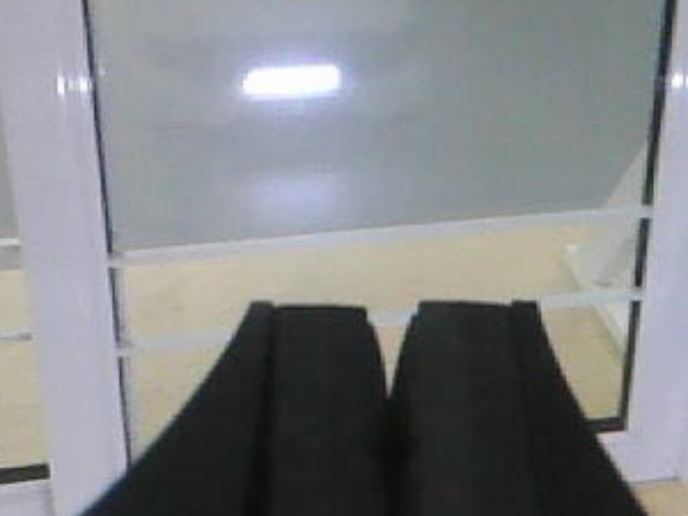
Pixel column 106, row 251 nearer to the lens than pixel column 436, row 374? No
Which one's further back, pixel column 88, row 186 or pixel column 301, row 379? Pixel column 88, row 186, it's more distant.
Pixel column 457, row 368 — depth in centimeters? Its depth is about 10.5cm.
So how far away from us is pixel column 381, row 501 in this picture in centimeters? I'd estimate 9.2cm.
